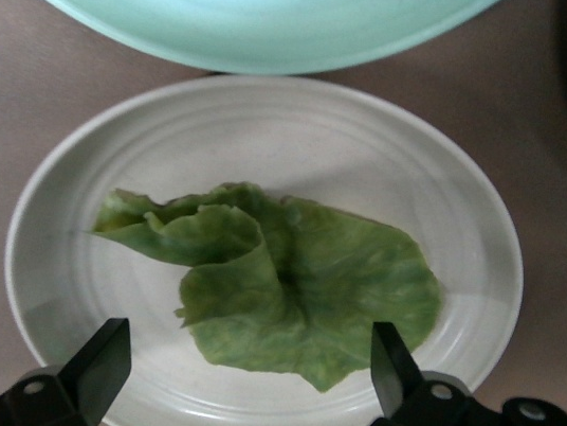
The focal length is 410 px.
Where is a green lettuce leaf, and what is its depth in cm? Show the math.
Position in the image: (289, 282)
Endpoints: (103, 237), (430, 330)
Apparent span = √((430 - 103)² + (330 - 237)²) = 340 px
Actual span ≈ 14.5 cm
Distance from the camera = focal length × actual span / apparent span = 410 × 14.5 / 340 = 17.5 cm
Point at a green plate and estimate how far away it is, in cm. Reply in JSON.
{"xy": [239, 0], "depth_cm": 12.0}
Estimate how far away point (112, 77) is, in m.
0.145
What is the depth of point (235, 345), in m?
0.187
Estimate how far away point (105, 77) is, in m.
0.145
